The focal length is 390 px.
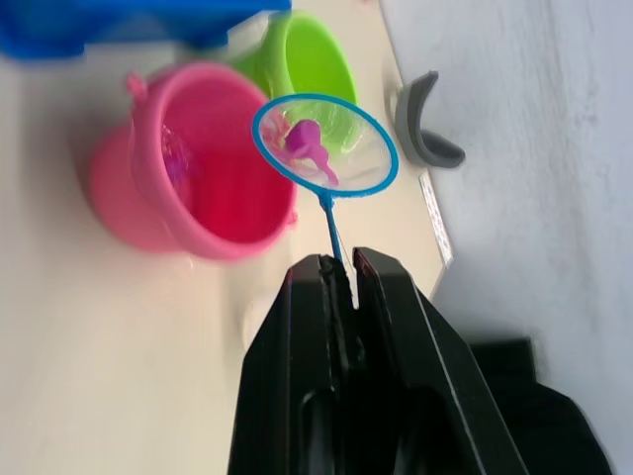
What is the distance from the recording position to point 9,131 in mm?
199

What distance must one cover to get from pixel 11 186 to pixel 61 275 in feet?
0.175

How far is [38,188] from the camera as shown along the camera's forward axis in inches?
8.23

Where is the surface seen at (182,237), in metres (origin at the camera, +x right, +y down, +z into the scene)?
(-0.068, 0.002, 0.195)

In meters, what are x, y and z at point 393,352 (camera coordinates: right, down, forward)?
(0.012, 0.019, 0.060)

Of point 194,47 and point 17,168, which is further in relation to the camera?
point 194,47

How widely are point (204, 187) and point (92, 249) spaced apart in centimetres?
8.3

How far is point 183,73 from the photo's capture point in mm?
202

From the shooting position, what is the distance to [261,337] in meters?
0.067

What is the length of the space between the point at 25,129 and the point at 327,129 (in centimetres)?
16.3

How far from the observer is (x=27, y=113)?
0.677 ft

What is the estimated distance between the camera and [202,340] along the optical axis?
0.970ft

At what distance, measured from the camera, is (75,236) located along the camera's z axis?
0.223 metres

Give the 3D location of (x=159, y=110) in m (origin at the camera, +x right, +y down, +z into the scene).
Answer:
(-0.078, -0.061, 0.190)

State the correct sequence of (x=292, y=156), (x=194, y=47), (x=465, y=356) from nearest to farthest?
(x=465, y=356)
(x=292, y=156)
(x=194, y=47)

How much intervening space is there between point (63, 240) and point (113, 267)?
3.3cm

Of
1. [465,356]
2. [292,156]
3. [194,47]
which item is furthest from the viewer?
[194,47]

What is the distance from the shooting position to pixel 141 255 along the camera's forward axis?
0.254 metres

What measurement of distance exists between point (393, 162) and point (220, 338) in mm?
200

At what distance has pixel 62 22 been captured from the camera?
0.685ft

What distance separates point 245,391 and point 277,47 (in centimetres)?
25.6

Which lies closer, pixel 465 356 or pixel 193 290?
pixel 465 356

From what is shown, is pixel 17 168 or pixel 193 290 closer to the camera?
pixel 17 168
